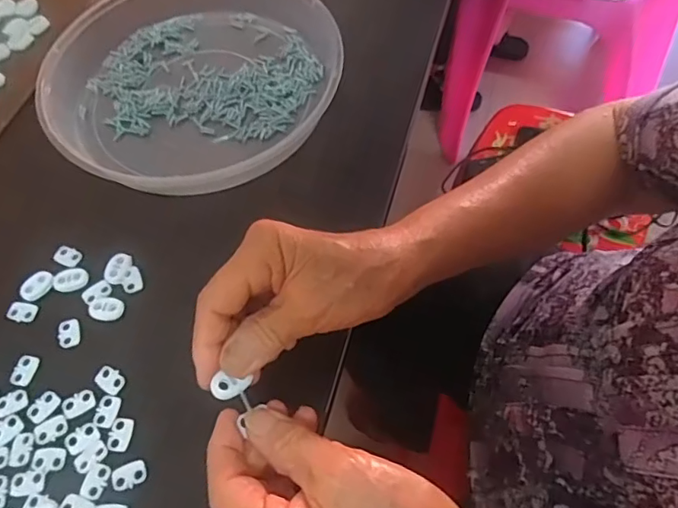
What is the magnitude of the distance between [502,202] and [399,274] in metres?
0.088

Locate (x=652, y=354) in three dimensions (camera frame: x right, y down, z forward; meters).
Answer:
(0.154, 0.050, 0.261)

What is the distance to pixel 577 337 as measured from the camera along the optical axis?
34.4 centimetres

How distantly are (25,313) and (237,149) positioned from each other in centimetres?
18.9

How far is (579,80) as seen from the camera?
1.418m

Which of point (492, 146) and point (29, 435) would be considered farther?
point (492, 146)

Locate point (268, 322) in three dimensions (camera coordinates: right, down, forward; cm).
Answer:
(-3.5, 3.4, 26.5)

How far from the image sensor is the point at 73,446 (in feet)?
1.013

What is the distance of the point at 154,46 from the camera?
1.577 ft

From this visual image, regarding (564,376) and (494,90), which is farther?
(494,90)

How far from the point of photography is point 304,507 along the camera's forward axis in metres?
0.221

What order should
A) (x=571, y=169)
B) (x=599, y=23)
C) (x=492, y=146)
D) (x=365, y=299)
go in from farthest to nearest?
1. (x=599, y=23)
2. (x=492, y=146)
3. (x=571, y=169)
4. (x=365, y=299)

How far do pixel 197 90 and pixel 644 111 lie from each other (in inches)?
13.15

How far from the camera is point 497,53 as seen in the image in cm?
153.9

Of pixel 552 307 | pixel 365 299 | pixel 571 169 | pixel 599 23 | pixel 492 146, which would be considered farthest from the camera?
pixel 599 23

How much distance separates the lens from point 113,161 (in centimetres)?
42.1

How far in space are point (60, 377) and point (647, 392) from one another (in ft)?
1.095

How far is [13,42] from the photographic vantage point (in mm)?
495

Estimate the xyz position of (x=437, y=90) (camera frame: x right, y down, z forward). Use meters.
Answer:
(0.264, -0.439, 1.428)

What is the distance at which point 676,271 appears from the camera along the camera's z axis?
0.269 m

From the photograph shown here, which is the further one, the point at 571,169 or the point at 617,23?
the point at 617,23

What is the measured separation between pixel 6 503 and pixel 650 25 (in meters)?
1.311

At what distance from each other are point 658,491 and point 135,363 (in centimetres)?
29.3
